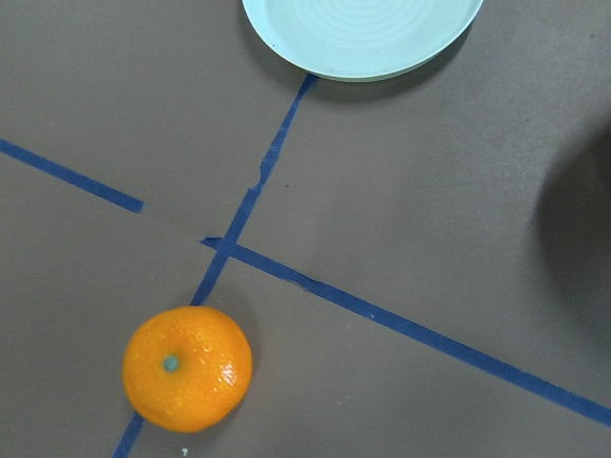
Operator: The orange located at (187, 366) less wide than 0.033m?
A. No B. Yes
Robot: A
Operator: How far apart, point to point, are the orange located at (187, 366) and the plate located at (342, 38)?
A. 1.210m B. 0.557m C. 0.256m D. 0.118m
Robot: C
